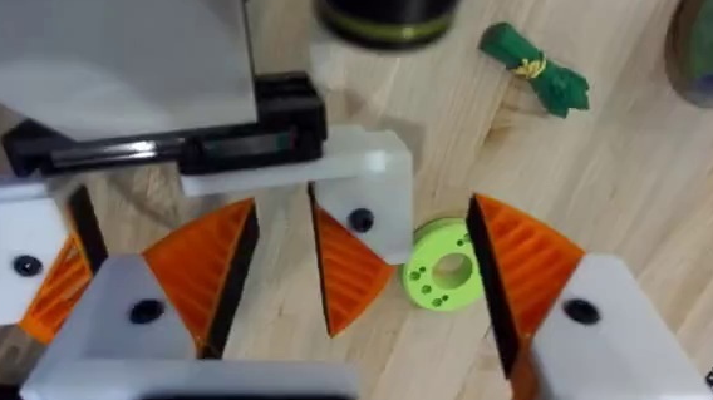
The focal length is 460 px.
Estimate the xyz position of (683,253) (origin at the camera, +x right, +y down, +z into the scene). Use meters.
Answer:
(0.337, 0.056, 0.478)

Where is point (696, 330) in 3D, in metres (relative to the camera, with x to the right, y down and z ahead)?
(0.386, 0.149, 0.527)

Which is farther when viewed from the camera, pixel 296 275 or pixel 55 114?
pixel 296 275

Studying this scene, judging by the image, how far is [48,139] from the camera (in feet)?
0.460

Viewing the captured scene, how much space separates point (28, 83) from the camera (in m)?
0.095

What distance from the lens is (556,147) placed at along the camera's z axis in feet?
1.312

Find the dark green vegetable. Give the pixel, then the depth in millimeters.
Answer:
(534, 69), 344 millimeters

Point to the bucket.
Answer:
(711,40)

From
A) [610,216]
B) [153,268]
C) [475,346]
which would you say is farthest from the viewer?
[475,346]

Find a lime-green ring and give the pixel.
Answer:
(447, 268)

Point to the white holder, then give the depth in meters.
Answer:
(364, 183), 0.182 meters

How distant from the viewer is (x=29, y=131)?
14.4 cm

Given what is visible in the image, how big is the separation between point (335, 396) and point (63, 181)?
0.135 metres

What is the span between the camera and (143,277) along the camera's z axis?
0.536 feet

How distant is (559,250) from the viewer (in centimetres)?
17.6

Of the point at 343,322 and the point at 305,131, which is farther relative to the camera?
the point at 343,322

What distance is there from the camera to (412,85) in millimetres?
354

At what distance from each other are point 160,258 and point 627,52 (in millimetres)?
388

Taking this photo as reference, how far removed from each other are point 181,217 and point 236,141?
240 mm

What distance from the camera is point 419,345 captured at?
0.459 meters

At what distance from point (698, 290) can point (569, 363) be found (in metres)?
0.483
